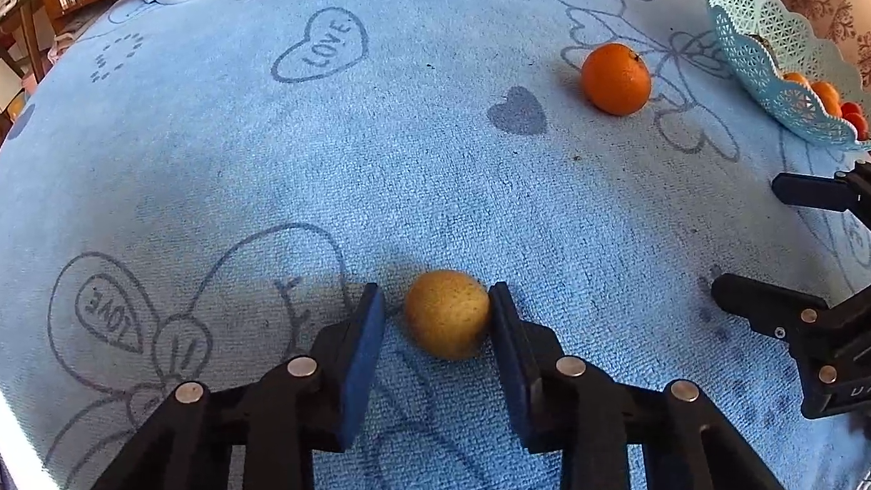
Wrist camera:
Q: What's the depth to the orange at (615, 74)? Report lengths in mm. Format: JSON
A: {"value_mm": 173}
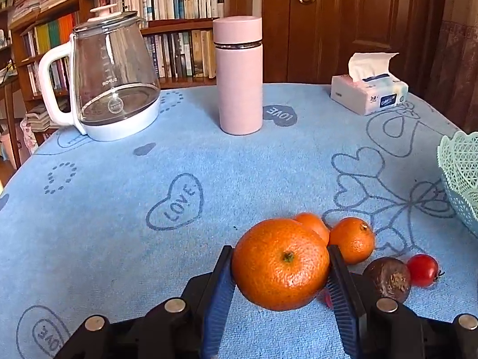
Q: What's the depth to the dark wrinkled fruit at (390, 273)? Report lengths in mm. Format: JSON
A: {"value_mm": 189}
